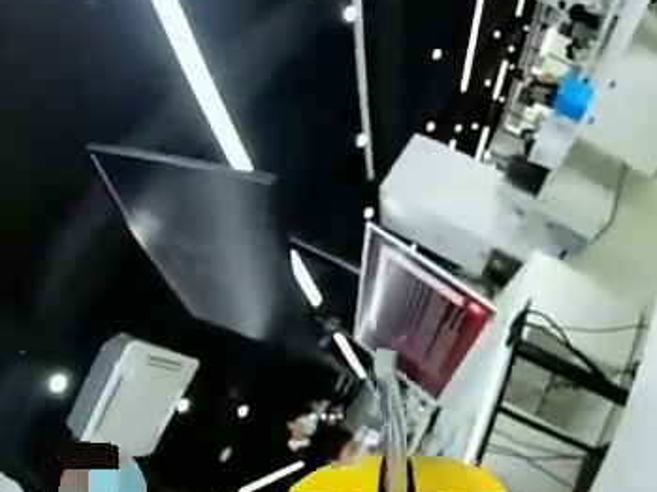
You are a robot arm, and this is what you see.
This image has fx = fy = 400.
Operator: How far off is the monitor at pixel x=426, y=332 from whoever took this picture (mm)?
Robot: 633 mm
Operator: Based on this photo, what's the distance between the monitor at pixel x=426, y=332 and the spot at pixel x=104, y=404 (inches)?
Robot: 95.0 in
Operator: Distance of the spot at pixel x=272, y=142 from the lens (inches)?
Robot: 122.2 in
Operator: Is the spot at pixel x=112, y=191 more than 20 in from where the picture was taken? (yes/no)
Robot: yes
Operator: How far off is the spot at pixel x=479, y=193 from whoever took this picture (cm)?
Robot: 453.8 cm
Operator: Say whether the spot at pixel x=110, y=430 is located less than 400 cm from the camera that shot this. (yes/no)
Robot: yes
